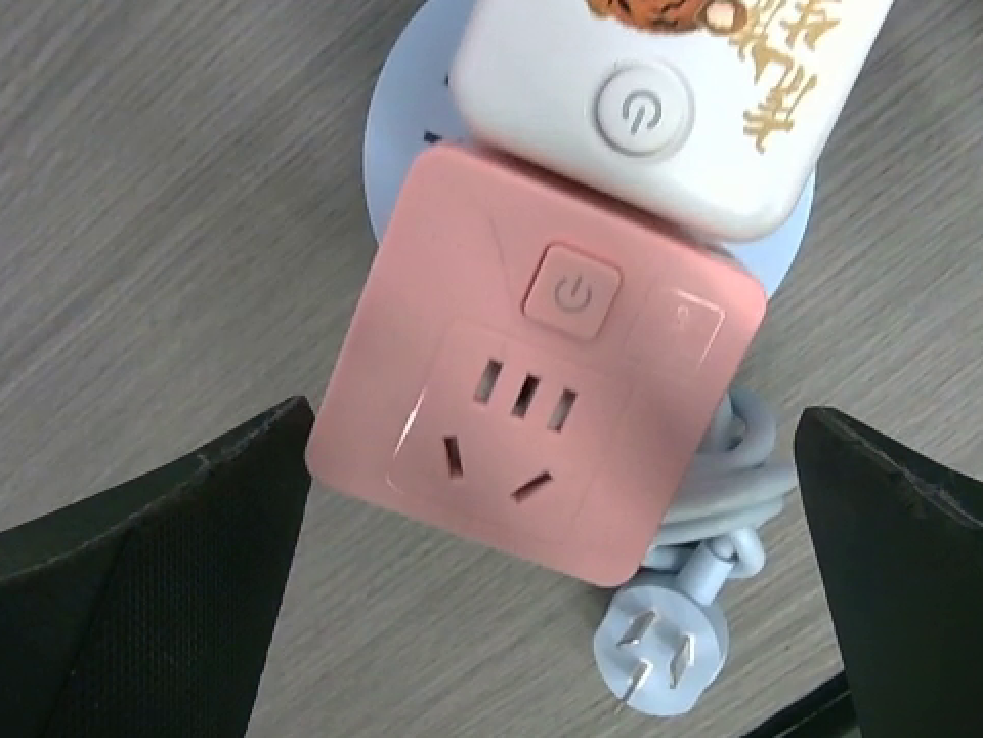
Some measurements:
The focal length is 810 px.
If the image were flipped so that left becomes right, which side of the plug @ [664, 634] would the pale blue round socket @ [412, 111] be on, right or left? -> right
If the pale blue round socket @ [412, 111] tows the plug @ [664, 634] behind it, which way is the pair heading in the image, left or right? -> left
